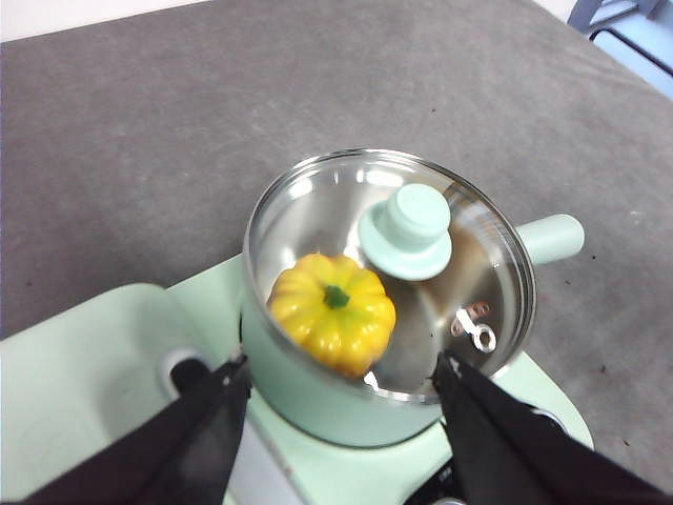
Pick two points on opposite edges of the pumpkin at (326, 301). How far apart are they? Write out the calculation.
Real size ≈ 7.5 cm
Opposite edges: (289, 269), (385, 351)
Size in pixels = √((385 − 289)² + (351 − 269)²) = 126 px
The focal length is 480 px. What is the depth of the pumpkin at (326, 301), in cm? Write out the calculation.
Depth = focal length × real size ÷ size in pixels = 480 × 7.5 ÷ 126 = 28.6 cm
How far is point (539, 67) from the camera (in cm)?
69.1
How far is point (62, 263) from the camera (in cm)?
37.1
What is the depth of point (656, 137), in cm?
65.1
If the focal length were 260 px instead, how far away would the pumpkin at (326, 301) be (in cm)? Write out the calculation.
Depth = focal length × real size ÷ size in pixels = 260 × 7.5 ÷ 126 = 15.5 cm
